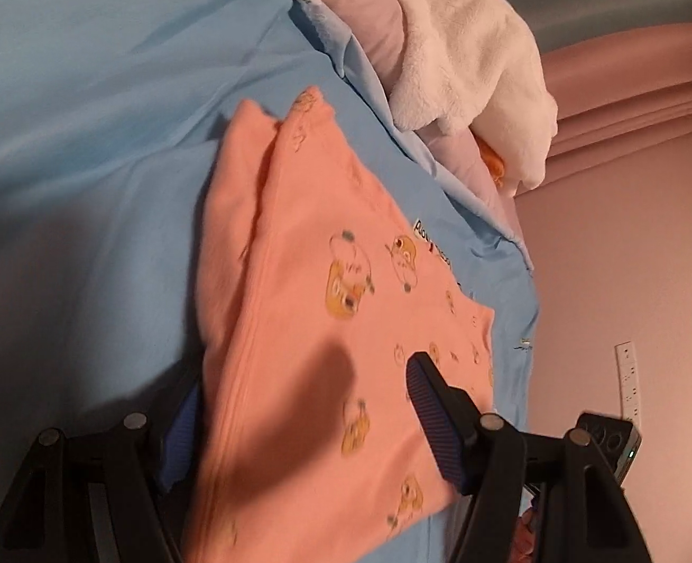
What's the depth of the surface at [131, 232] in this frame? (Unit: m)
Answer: 0.086 m
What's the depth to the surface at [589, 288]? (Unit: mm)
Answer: 1110 mm
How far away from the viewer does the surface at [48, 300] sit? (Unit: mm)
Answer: 60 mm
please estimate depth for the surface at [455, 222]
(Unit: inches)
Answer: 15.0 in
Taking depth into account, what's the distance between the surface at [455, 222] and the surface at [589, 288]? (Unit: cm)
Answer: 117.9 cm
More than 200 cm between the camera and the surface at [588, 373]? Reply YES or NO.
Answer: NO
